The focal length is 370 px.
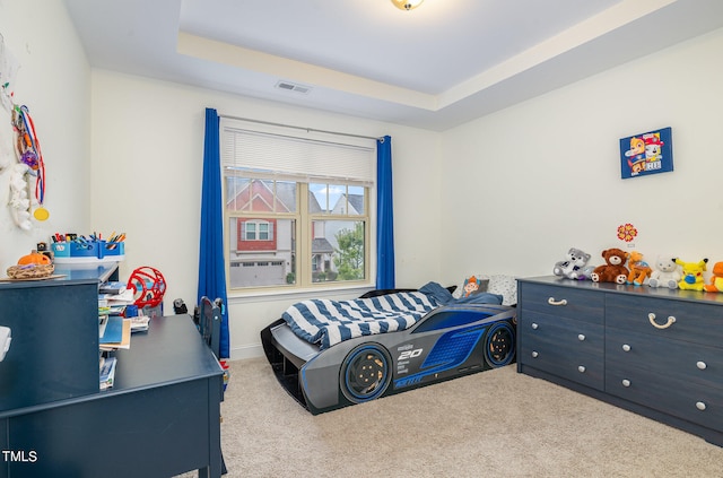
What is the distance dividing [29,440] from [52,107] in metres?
1.54

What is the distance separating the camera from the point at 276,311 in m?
3.67

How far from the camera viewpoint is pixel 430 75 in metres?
3.41

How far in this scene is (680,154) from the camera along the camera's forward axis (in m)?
2.57

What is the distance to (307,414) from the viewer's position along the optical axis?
2.39 meters

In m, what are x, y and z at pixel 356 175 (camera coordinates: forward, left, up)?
(4.11, 0.06, 0.70)

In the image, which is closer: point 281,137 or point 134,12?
point 134,12

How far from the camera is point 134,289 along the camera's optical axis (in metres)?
2.47

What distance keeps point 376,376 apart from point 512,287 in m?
1.75

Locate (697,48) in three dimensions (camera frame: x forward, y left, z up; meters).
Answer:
(2.47, -2.24, 1.27)

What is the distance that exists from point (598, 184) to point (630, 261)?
0.67 metres

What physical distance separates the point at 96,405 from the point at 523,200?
3.60m

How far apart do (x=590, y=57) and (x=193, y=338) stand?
3.24 metres

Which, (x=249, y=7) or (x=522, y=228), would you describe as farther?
(x=522, y=228)

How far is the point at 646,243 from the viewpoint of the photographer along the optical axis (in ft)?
9.00

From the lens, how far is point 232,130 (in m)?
3.44

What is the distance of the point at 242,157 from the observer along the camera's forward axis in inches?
137

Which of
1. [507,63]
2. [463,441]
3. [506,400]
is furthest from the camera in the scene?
[507,63]

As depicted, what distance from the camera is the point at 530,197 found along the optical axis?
360cm

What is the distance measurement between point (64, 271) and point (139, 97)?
7.25 ft

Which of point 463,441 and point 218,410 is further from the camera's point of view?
point 463,441

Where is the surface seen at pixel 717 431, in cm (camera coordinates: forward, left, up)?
(199, -191, -103)

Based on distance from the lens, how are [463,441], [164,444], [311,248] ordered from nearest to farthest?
[164,444], [463,441], [311,248]
